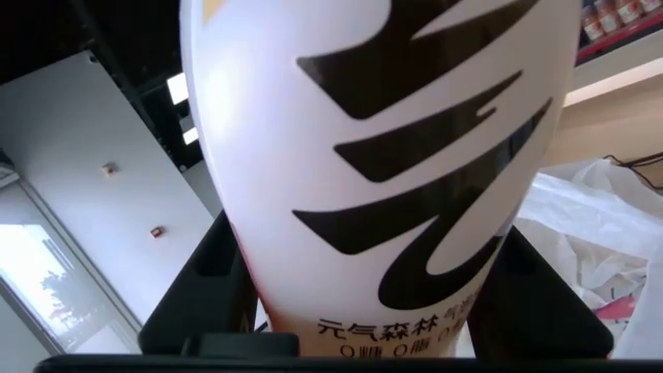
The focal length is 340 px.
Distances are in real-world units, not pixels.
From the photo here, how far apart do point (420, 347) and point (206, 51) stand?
77 mm

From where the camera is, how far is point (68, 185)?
2.640 meters

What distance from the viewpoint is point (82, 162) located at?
2668mm

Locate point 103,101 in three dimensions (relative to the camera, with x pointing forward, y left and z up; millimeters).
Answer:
(2715, 1817, 680)

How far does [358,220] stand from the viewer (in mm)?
57

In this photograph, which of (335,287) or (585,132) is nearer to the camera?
(335,287)

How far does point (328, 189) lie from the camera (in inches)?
2.13

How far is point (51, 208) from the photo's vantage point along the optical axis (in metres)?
2.591

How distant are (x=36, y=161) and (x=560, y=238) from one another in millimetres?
3297

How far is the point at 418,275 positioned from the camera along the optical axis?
6.5 centimetres

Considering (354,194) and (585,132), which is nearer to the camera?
(354,194)

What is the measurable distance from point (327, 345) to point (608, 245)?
417mm

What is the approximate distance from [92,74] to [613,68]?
3256 mm

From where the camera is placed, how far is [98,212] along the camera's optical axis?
2689 millimetres

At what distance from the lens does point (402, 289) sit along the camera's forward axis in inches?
2.62

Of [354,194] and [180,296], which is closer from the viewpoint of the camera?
[354,194]

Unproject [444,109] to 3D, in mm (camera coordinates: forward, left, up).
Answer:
(48, -16, 11)

